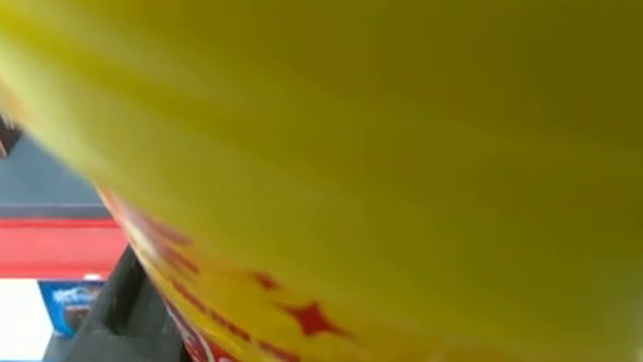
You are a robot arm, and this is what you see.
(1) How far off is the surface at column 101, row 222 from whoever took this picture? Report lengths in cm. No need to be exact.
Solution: approx. 34 centimetres
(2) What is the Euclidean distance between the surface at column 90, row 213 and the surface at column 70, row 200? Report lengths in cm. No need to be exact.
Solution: approx. 2 centimetres
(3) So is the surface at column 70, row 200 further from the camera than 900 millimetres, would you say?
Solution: no
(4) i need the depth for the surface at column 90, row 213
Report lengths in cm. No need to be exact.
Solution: approx. 34 centimetres
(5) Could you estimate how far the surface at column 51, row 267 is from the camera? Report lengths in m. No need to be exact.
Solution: approx. 0.35 metres
